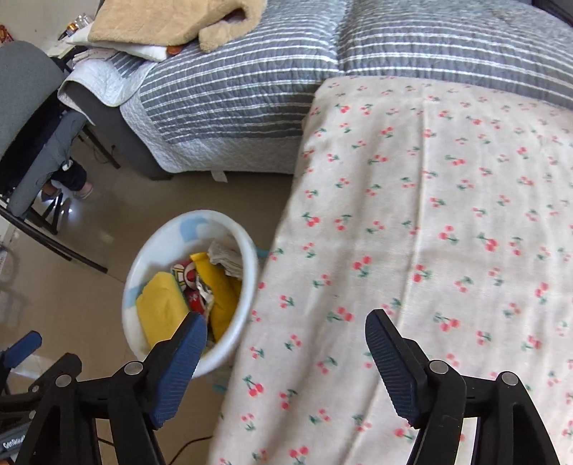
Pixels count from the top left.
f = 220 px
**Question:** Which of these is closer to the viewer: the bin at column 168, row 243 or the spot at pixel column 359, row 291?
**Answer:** spot at pixel column 359, row 291

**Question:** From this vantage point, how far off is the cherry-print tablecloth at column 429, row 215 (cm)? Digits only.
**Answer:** 18.9

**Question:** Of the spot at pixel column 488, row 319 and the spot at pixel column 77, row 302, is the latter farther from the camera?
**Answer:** Yep

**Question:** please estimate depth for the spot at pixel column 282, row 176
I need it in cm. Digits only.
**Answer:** 67.4

